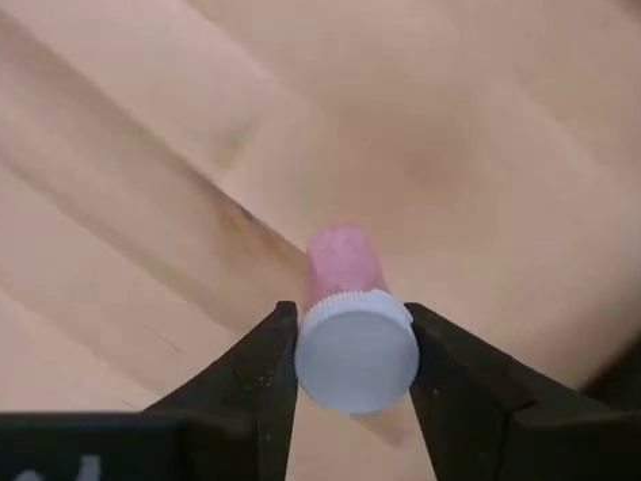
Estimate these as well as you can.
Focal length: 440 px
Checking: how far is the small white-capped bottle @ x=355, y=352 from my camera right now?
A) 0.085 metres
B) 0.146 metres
A
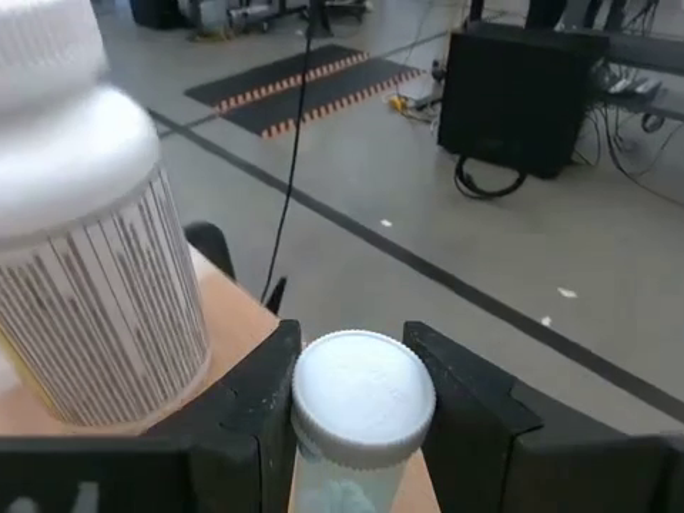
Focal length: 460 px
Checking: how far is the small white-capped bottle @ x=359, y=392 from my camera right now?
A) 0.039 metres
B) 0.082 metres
B
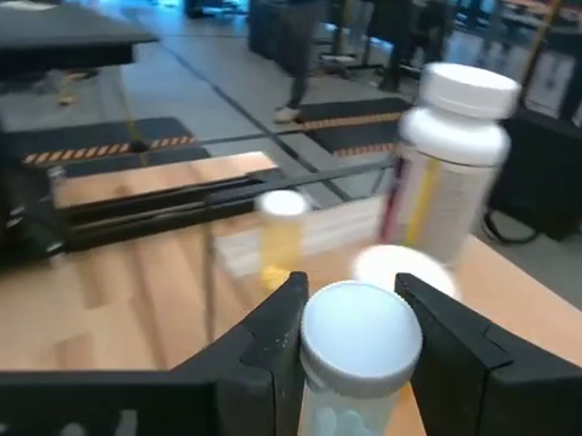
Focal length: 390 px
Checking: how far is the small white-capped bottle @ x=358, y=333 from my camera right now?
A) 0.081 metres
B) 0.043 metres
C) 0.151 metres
A
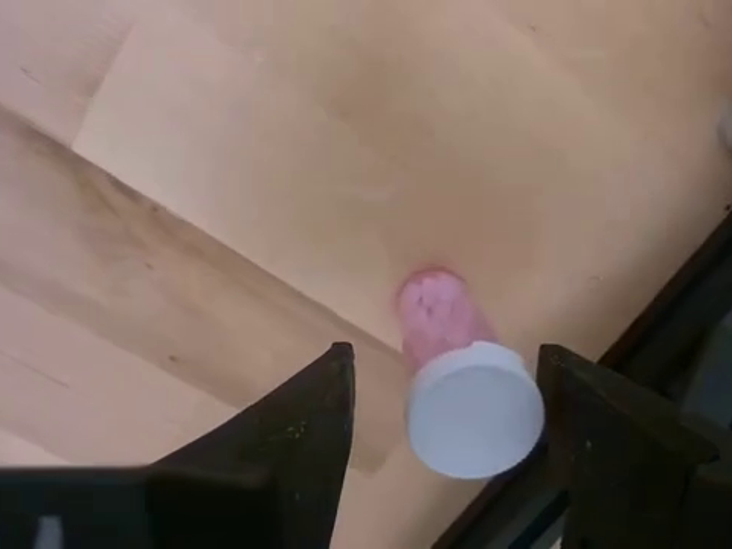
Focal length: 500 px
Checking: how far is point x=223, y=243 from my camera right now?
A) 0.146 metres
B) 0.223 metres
A
